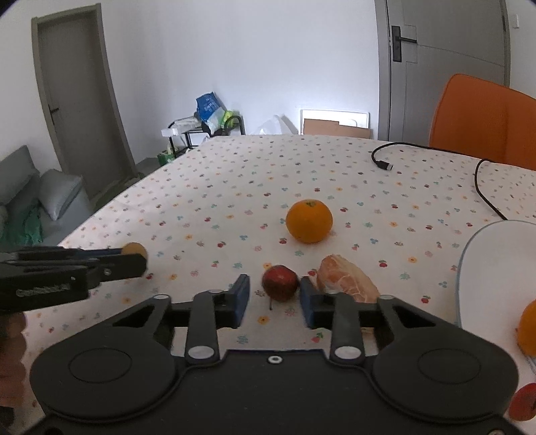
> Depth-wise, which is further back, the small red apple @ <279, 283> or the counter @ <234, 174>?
It would be the counter.
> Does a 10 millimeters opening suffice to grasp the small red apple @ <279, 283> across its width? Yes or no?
No
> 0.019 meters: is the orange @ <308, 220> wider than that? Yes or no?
Yes
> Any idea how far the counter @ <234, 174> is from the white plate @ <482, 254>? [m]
0.312 meters or so.
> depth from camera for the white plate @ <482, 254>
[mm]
Roughly 135 millimeters from the viewpoint.
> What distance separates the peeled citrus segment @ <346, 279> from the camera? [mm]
155 millimeters.
